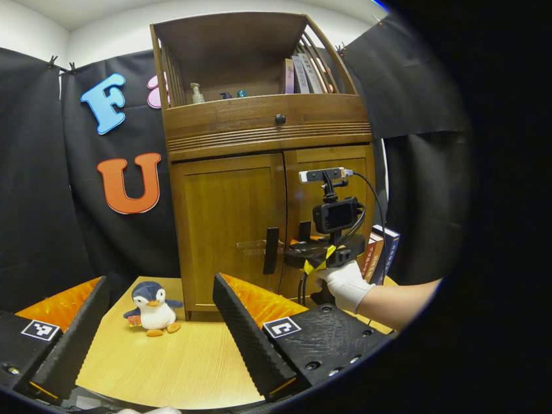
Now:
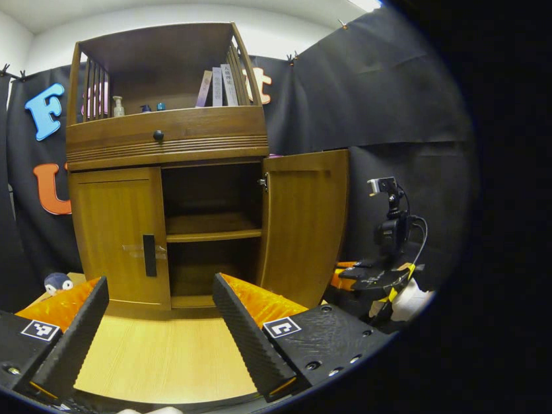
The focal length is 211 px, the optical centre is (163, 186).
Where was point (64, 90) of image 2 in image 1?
[125, 80]
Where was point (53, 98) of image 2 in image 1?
[113, 88]
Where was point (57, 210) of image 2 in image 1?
[127, 210]
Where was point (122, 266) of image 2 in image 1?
[232, 265]
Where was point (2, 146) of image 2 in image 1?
[58, 141]
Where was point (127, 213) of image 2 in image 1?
[245, 206]
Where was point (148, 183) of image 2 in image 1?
[270, 172]
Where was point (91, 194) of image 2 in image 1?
[200, 186]
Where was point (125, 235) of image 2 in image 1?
[241, 230]
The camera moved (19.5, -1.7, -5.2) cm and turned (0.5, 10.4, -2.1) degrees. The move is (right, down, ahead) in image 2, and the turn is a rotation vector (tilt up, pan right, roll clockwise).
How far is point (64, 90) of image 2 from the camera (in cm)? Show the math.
Same point in image 1: (125, 80)
Lens distortion: too large to triangulate
Depth by eye ≈ 93.1 cm
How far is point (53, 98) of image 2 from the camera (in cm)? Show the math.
Same point in image 1: (113, 88)
Lens distortion: too large to triangulate
Depth by eye ≈ 92.8 cm
